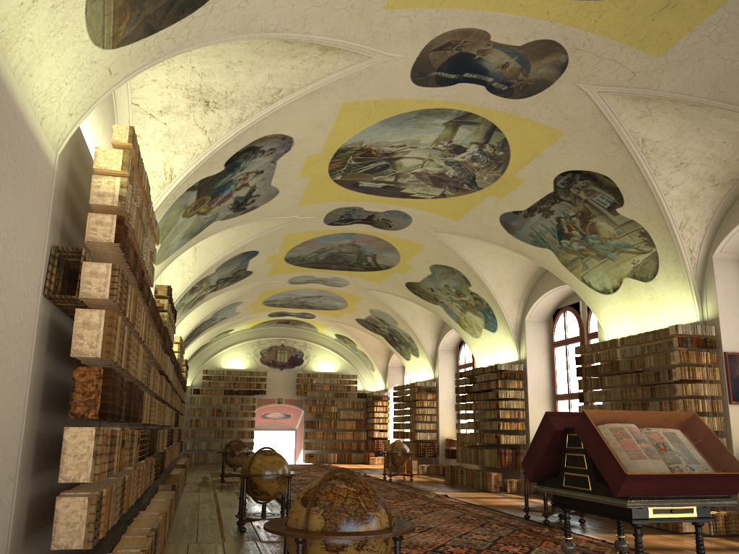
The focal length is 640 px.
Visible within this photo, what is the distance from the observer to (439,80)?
1066cm

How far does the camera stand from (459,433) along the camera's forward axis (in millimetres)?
22456

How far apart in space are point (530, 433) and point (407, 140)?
35.4 feet

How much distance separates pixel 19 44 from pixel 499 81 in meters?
7.96

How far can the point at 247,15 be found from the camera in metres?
7.28

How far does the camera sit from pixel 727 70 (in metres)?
9.22

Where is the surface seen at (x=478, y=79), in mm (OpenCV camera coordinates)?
(1823, -3504, 10667)

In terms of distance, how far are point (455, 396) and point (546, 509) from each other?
49.1ft

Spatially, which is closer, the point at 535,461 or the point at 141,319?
the point at 535,461

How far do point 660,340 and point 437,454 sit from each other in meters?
15.4

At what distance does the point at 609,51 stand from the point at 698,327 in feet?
19.1

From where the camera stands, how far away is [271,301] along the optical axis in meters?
28.6

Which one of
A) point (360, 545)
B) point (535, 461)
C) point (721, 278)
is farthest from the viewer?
point (721, 278)

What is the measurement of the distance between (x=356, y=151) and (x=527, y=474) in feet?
26.7

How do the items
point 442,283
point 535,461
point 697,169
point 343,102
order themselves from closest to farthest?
point 535,461, point 343,102, point 697,169, point 442,283

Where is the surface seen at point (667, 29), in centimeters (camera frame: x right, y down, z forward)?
(416, -363, 892)

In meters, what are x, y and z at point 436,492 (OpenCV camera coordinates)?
(1.99, 5.98, 18.90)

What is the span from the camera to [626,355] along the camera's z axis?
45.5 ft

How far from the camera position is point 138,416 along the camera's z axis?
29.9 ft

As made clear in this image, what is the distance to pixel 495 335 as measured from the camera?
21410mm

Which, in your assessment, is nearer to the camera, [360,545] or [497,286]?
[360,545]

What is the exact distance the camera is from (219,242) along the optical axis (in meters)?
17.3

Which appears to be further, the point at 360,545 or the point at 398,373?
the point at 398,373
